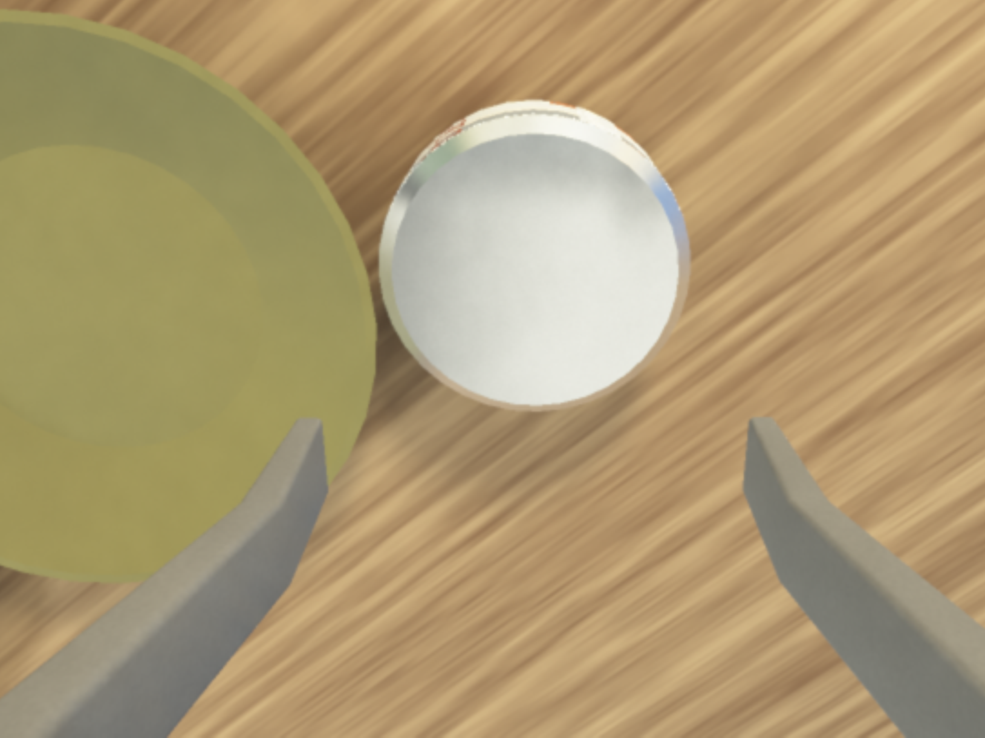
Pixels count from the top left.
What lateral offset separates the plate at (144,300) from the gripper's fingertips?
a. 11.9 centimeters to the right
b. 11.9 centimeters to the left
b. 11.9 centimeters to the left
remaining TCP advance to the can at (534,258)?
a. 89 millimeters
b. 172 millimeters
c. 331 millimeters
a. 89 millimeters
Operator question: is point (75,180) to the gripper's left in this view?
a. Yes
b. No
a. Yes
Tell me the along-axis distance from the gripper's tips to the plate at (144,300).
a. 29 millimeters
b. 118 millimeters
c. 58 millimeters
b. 118 millimeters
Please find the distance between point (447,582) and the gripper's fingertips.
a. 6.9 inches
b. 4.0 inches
a. 6.9 inches
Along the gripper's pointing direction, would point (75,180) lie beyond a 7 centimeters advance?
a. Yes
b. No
a. Yes
